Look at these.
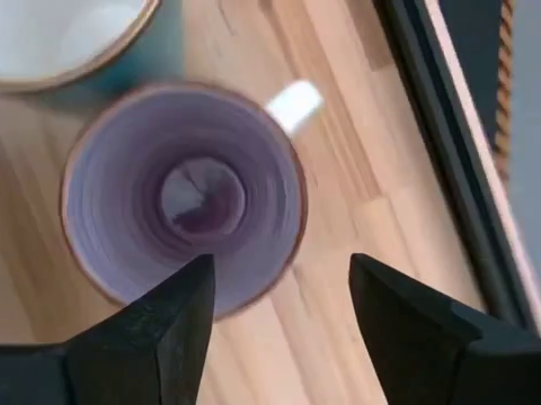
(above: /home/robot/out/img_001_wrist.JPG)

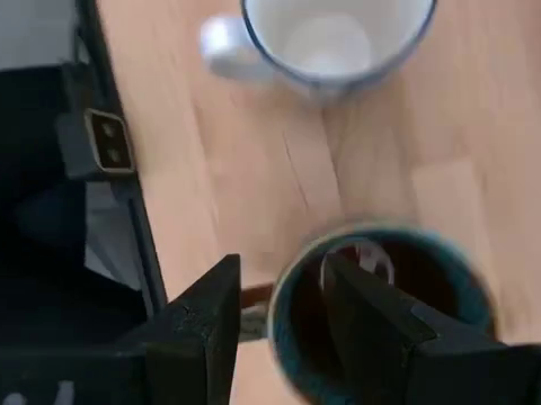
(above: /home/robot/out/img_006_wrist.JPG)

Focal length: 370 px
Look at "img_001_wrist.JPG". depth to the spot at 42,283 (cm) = 22.2
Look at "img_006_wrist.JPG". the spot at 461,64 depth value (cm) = 25.9
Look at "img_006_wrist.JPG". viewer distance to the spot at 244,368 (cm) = 28.8
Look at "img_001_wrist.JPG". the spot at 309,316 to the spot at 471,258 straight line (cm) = 11.8
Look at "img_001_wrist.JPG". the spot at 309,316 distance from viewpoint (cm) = 24.5
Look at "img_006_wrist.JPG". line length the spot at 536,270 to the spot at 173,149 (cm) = 27.8
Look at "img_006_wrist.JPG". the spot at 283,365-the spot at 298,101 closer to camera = spot at 283,365
